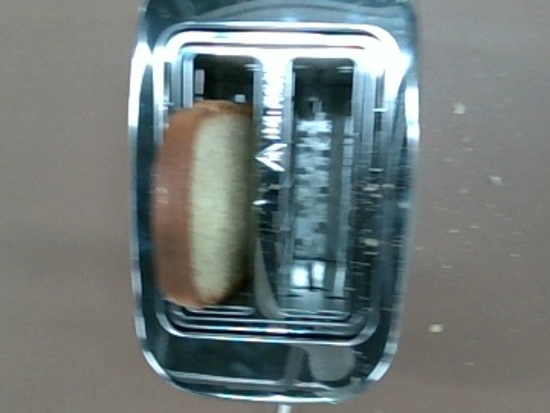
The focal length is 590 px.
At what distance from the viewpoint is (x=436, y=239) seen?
498mm

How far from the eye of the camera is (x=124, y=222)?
0.504 metres

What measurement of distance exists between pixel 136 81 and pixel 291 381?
7.20 inches

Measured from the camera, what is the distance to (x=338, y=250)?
32.2 centimetres

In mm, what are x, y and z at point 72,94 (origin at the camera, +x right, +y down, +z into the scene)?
(-168, -93, 494)

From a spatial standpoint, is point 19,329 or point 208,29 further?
point 19,329

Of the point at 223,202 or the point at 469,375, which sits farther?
the point at 469,375

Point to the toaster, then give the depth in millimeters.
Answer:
(384, 172), 314 millimeters

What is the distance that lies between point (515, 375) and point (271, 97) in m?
0.353

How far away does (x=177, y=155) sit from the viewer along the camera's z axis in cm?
27.1

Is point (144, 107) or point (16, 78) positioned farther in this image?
point (16, 78)

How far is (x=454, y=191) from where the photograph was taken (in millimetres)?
492

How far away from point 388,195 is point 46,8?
33.9 centimetres

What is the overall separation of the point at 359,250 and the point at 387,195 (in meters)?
0.033

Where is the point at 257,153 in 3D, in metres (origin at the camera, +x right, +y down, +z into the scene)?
(-0.009, -0.028, 0.316)

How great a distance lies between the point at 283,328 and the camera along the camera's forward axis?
324 mm

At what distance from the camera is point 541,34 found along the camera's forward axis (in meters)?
0.475

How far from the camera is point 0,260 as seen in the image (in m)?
0.513
